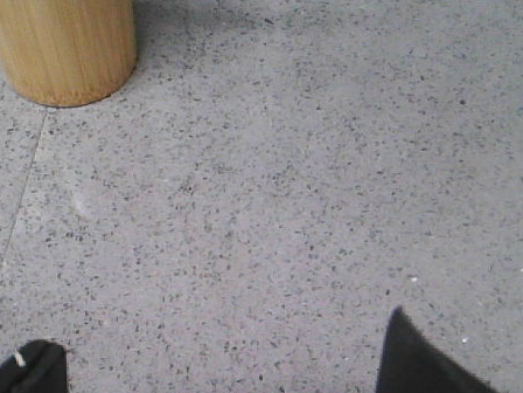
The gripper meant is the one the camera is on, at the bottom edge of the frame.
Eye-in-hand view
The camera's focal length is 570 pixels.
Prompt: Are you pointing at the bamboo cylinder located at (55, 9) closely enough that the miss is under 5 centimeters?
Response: no

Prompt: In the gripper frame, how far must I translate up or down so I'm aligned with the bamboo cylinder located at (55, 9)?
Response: It's 6.7 centimeters up.

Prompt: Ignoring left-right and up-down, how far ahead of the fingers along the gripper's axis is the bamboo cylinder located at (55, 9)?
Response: 19.2 centimeters in the pointing direction.

